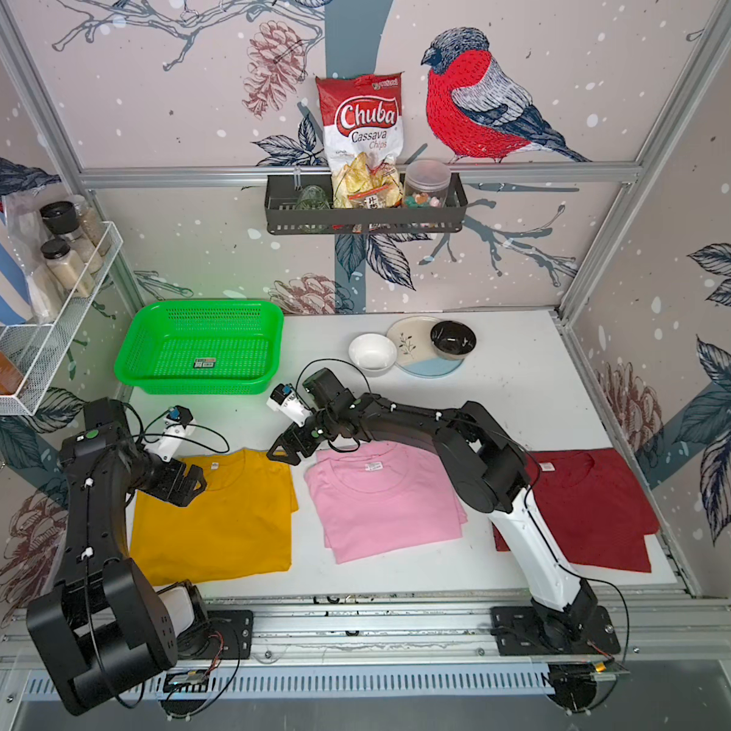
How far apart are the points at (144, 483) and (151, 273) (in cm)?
66.6
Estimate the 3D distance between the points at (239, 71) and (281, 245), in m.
0.40
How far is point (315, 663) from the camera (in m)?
0.72
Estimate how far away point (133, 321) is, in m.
1.09
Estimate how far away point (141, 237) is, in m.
1.08
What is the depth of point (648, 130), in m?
0.90
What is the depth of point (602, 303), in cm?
115.9
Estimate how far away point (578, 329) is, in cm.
126.0
